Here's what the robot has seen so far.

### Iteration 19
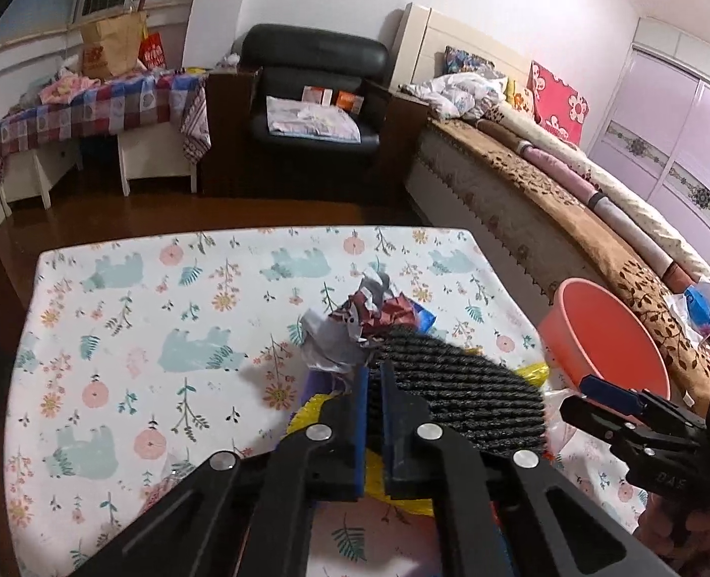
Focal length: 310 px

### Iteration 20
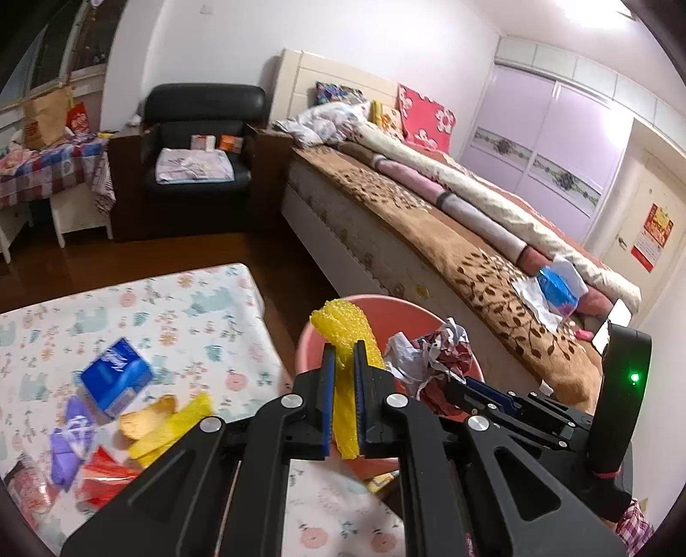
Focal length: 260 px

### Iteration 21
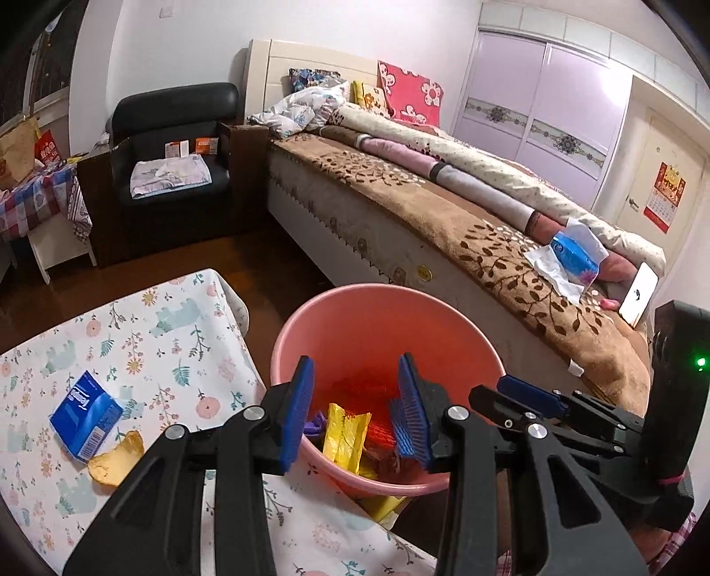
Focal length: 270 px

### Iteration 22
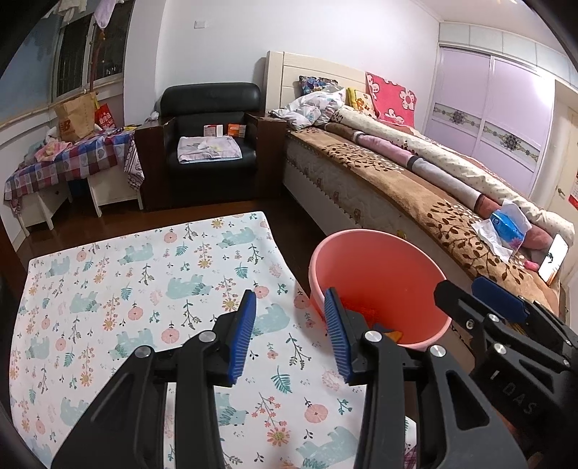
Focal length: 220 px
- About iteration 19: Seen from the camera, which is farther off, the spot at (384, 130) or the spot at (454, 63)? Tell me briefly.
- The spot at (454, 63) is farther.
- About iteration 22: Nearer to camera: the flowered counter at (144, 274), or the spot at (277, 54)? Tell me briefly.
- The flowered counter at (144, 274), it seems.
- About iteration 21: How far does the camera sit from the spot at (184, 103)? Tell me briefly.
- It's roughly 102.0 centimetres from the lens.
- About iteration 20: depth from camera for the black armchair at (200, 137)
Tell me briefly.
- The camera is 112.8 centimetres from the black armchair at (200, 137).
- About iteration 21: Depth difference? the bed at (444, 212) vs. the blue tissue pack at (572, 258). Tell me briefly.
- The bed at (444, 212) is 15.4 centimetres farther back.
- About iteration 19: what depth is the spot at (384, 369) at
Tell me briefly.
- The camera is 11.4 centimetres from the spot at (384, 369).
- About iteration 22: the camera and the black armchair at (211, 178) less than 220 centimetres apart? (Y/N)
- Y.
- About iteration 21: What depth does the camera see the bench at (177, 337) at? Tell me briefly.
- It's about 23.7 centimetres away.
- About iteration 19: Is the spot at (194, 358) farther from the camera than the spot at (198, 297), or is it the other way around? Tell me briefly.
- Probably the spot at (198, 297).
